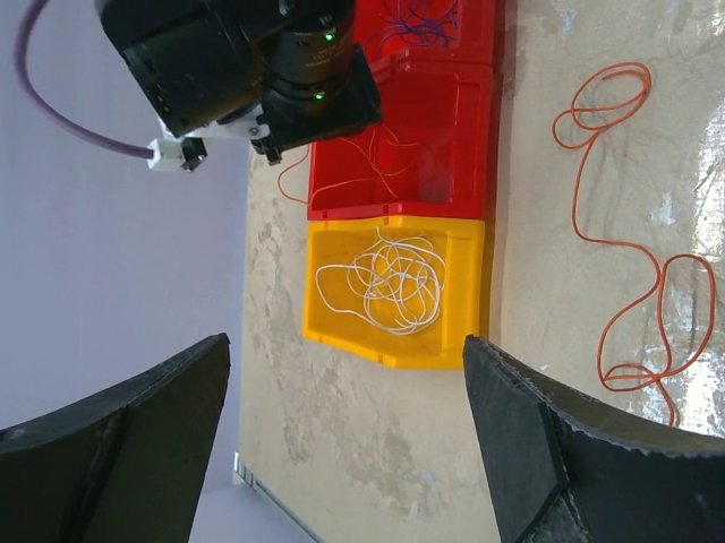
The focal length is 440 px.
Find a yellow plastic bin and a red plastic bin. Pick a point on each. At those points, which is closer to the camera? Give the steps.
Yellow plastic bin: pixel (335, 242), depth ≈ 45.4 cm
Red plastic bin: pixel (438, 113), depth ≈ 41.1 cm
Comparison: 41.1 < 45.4
Closer to the camera: red plastic bin
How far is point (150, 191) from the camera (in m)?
0.705
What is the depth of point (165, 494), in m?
0.102
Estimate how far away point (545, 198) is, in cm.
33.5
